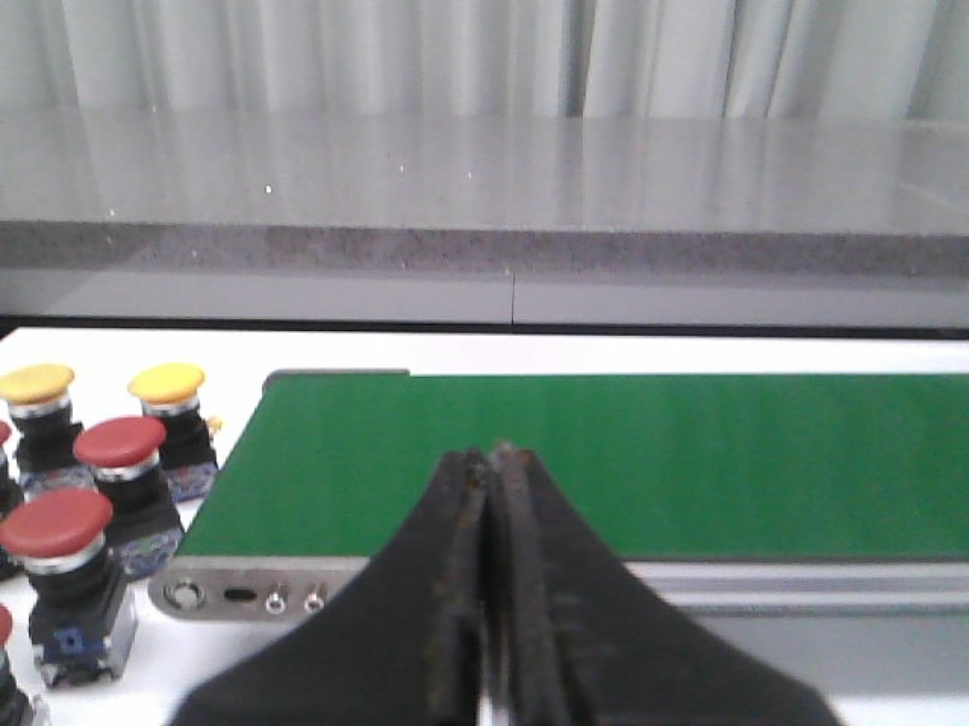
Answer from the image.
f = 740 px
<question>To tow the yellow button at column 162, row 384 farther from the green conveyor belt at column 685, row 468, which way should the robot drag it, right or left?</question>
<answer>left</answer>
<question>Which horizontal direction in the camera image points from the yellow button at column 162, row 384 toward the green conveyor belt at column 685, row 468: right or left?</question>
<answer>right</answer>
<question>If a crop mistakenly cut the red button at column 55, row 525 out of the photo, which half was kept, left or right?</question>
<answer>right</answer>
